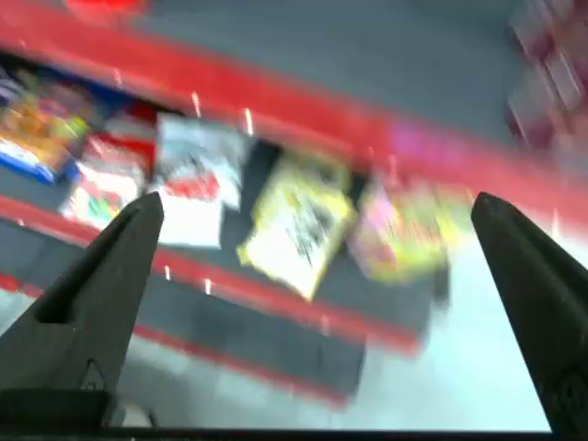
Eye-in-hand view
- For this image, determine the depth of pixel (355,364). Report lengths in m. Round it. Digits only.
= 1.03
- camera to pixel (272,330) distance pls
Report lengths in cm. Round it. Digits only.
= 103
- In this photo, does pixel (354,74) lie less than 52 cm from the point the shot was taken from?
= Yes.
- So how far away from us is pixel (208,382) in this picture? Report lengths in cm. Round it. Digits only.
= 108
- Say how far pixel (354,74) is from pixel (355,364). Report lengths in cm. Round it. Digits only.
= 87
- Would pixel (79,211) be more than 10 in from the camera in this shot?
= Yes.
